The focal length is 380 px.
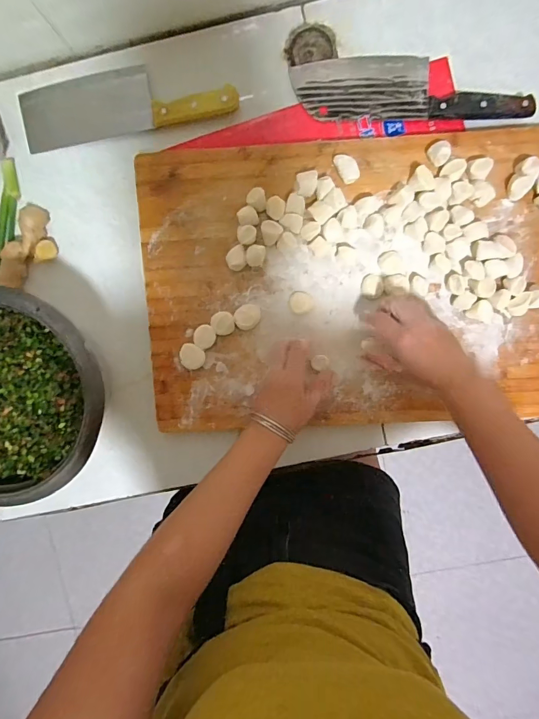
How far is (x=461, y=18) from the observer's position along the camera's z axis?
485 millimetres

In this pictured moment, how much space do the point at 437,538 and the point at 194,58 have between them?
1491 mm

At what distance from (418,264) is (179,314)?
0.324m

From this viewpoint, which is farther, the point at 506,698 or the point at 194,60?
the point at 506,698

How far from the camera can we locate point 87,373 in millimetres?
435

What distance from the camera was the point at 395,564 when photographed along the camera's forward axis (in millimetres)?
538

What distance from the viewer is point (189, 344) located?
1.676 ft

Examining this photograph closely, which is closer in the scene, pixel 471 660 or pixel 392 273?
pixel 392 273

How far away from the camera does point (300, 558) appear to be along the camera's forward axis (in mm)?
571

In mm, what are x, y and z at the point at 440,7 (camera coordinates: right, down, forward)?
(217, -447, 480)

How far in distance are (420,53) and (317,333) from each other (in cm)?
38.4

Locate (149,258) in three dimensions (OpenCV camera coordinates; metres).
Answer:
(-0.161, -0.134, 0.505)

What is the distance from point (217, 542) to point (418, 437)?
0.337 meters

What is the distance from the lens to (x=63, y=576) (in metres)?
1.409

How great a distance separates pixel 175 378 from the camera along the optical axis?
52.6cm

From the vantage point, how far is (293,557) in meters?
0.573

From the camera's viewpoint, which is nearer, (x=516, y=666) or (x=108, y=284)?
(x=108, y=284)

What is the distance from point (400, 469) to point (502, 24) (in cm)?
122.5

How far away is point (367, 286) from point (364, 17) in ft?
1.122

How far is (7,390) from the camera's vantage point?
47.6cm

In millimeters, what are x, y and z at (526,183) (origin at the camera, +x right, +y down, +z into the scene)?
(317, -217, 466)
